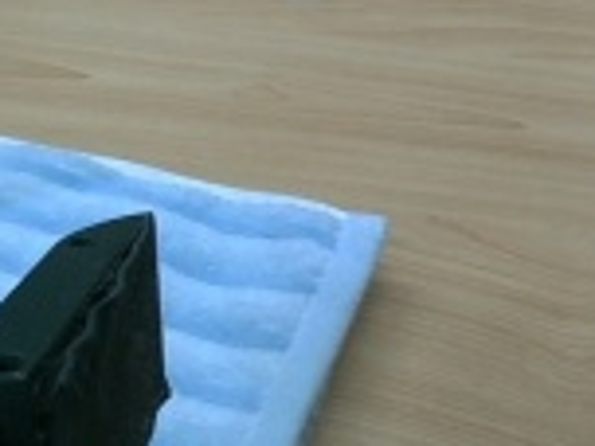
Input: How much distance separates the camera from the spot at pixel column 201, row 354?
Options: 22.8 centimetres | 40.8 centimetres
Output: 22.8 centimetres
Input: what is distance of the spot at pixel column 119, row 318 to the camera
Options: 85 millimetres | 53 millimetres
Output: 85 millimetres
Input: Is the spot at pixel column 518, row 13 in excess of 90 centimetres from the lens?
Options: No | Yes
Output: No
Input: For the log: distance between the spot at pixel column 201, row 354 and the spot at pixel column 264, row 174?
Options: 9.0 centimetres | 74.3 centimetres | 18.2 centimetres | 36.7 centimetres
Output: 9.0 centimetres
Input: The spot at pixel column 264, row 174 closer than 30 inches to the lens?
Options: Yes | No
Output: Yes
